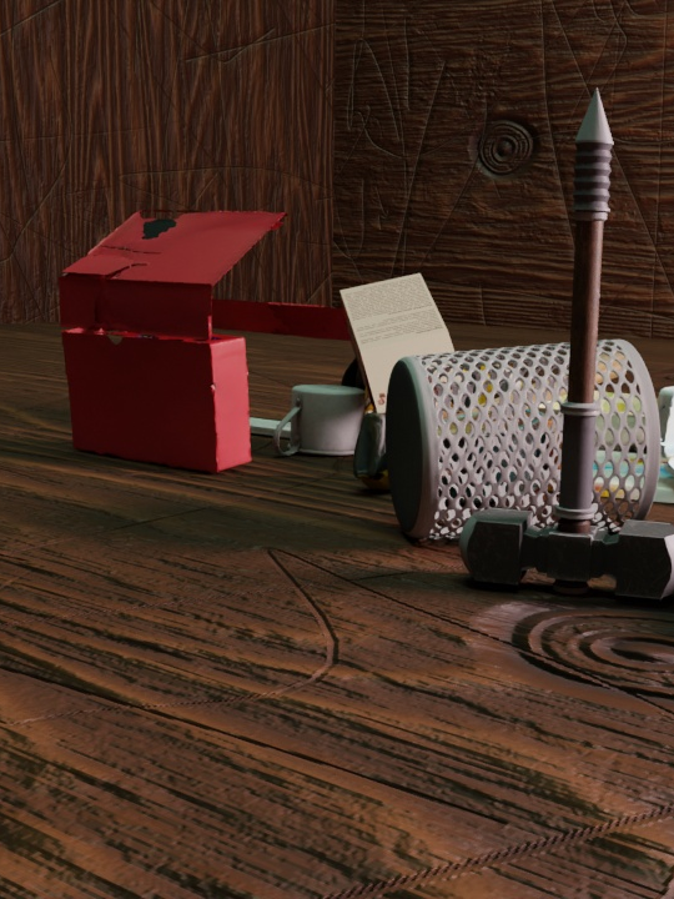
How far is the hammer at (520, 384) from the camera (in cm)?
122.0
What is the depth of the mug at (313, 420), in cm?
124.5
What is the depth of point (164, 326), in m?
1.09
